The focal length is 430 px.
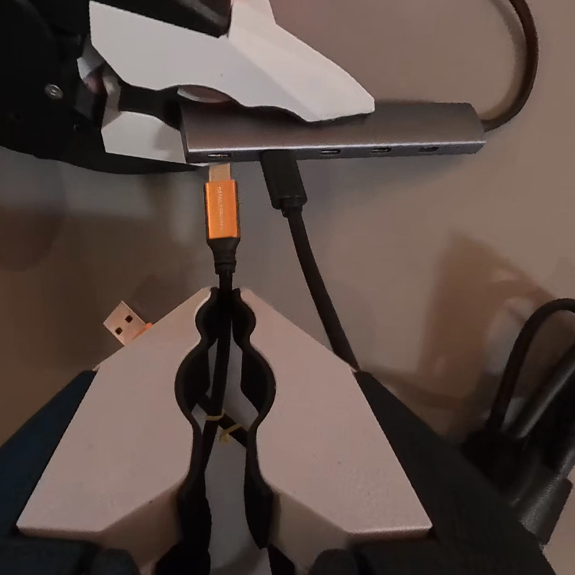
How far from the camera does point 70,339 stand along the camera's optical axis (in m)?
0.17

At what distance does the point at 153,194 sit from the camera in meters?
0.19

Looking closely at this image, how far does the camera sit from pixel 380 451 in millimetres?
78

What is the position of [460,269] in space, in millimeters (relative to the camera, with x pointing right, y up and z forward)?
(67, 6, 186)

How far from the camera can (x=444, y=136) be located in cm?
18.5

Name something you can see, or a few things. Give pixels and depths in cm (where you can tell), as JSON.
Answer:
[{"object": "grey table", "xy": [546, 39], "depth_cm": 22.2}, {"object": "orange USB-A plug", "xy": [126, 324], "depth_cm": 16.1}, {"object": "grey USB hub", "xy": [353, 133], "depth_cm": 17.3}, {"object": "black USB-C cable", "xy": [281, 177]}, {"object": "orange USB-C plug", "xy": [219, 208], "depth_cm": 14.9}]

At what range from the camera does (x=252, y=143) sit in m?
0.16

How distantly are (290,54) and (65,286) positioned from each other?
127 mm

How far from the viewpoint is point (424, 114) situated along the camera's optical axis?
0.19m

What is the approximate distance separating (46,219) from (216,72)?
0.11m

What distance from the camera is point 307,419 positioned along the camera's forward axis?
3.26 inches

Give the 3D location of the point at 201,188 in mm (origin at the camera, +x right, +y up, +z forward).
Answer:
(-41, 43, 195)

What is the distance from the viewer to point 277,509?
0.219 feet
